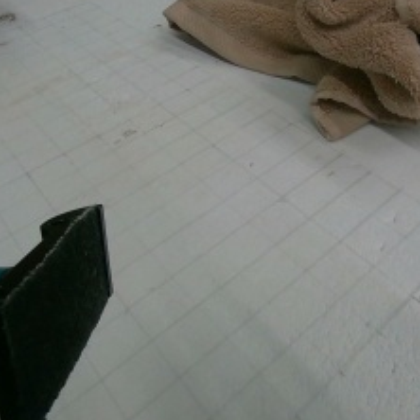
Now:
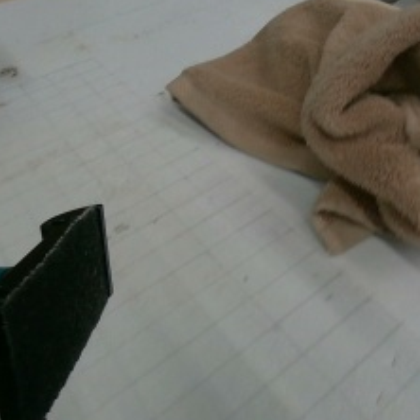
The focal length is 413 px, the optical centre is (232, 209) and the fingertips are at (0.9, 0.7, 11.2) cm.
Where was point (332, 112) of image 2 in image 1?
out of view
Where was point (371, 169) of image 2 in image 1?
[365, 45]
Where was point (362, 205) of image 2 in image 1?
[358, 93]
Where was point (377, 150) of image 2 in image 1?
[369, 29]
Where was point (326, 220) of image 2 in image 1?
[324, 110]
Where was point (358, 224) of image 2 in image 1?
[355, 111]
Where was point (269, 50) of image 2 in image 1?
out of view
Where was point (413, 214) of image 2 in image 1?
[405, 78]
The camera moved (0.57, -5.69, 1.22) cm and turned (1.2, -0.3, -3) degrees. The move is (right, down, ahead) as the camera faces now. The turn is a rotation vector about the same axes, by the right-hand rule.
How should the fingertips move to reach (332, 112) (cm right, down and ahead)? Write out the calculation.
Match in image 1: out of view, so can't triangulate
Depth ≈ 21.0 cm
Right of the camera = (x - centre x) * depth / focal length = (332 - 232) * 21.0 / 413 = 5.1 cm
Down from the camera = (y - centre y) * depth / focal length = (112 - 209) * 21.0 / 413 = -4.9 cm
From the fingertips = (right, down, depth) - fingertips = (5.1, -4.9, 21.0) - (0.9, 0.7, 11.2) = (4.2, -5.6, 9.8) cm
Is that point where the fingertips would close? no
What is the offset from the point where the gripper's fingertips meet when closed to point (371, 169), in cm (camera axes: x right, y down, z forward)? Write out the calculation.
Match in image 1: (365, 45)
Lens distortion: small
Without the rotation = (365, 45) rotated by (-1.2, 0.3, 3) degrees = (374, 62)
Shift in y = 62 - 169 = -107 px
Pixels from centre = 62 - 209 = -147 px
Depth = (focal length * move down - pixels from centre * move ahead) / shift = (413 * (-5.69) - (-147) * 1.22) / (-107) = (-2349.97 - (-179.34)) / (-107) = -2170.63 / (-107) = 20.3 cm
Right of the camera = (x - centre x) * depth / focal length = (371 - 232) * 20.3 / 413 = 6.8 cm
Down from the camera = (y - centre y) * depth / focal length = (169 - 209) * 20.3 / 413 = -2.0 cm
From the fingertips = (right, down, depth) - fingertips = (6.8, -2.0, 20.3) - (0.9, 0.7, 11.2) = (5.9, -2.7, 9.1) cm
Is that point where the fingertips would close? no
